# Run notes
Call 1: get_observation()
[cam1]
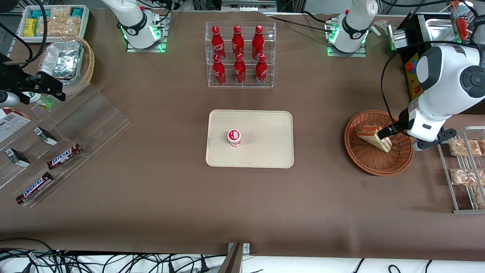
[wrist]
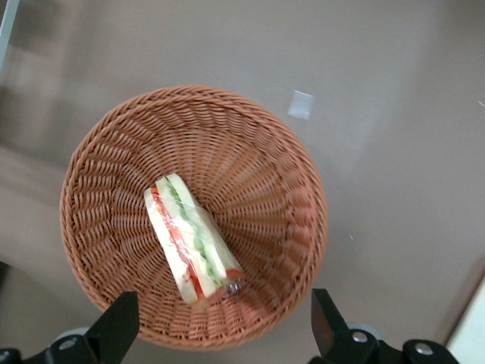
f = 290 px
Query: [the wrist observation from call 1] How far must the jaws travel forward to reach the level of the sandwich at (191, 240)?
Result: 11.8 cm
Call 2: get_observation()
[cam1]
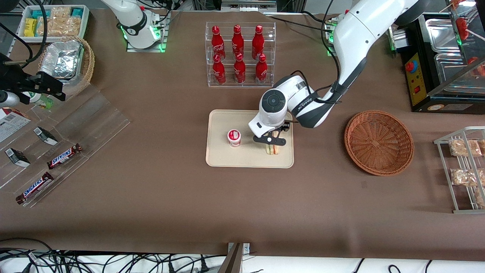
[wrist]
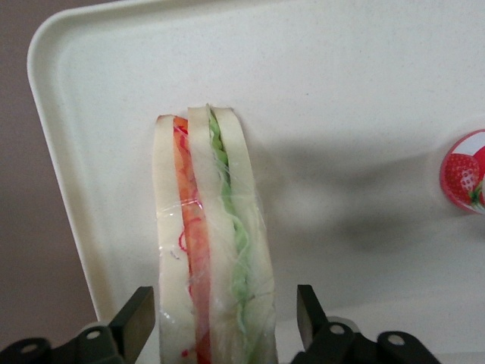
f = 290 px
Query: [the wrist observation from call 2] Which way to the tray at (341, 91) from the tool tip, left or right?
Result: right
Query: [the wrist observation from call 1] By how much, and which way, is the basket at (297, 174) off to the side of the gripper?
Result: right by 7.1 cm
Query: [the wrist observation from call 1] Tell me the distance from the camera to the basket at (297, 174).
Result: 32.0 cm
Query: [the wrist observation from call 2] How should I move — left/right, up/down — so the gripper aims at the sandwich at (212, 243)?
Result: left by 0.1 cm, then up by 3.5 cm
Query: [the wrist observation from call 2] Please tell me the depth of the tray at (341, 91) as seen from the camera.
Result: 17.0 cm
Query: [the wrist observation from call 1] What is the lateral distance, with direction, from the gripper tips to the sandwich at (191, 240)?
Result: left by 3.9 cm
